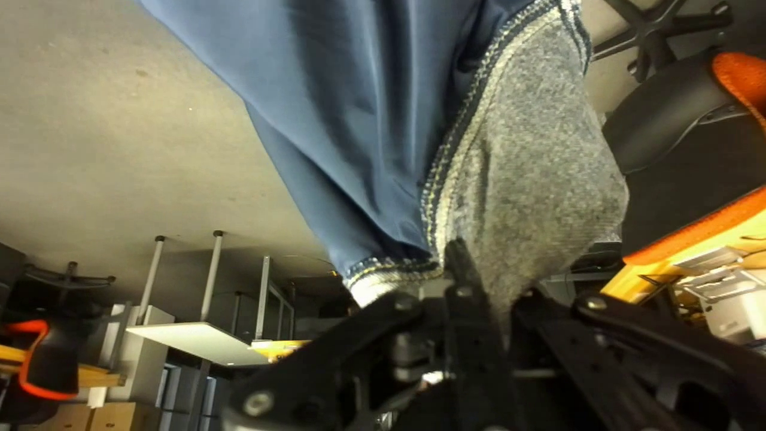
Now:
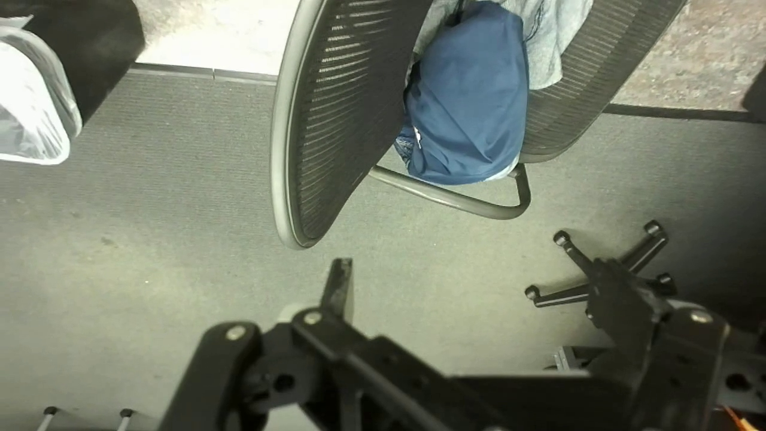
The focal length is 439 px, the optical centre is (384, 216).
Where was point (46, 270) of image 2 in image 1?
[104, 112]
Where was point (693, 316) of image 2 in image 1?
on the gripper
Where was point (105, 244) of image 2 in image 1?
[141, 76]
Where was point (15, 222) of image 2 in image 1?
[58, 68]
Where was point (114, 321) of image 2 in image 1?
[178, 153]
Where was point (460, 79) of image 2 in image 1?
out of view
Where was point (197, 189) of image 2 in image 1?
out of view
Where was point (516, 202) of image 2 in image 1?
out of view
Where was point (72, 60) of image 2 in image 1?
out of view
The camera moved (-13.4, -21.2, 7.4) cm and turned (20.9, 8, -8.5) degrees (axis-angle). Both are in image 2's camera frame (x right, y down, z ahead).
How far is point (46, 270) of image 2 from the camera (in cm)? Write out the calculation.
In image 1: (104, 112)
Lens distortion: small
Corrected for the turn = (104, 112) rotated by (-20.9, -8, 8.5) degrees = (30, 224)
Disparity in y = 224 - 270 = -46 px
Pixels from centre = 224 - 216 = 8 px
Depth = (focal length × move down - pixels from centre × move ahead) / disparity = (439 × (-21.2) - 8 × 7.4) / (-46) = (-9306.8 - 59.2) / (-46) = -9366 / (-46) = 203.6 cm
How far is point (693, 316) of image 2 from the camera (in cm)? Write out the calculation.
In image 1: it moves with the camera, so can't triangulate
Depth ≈ 11.5 cm
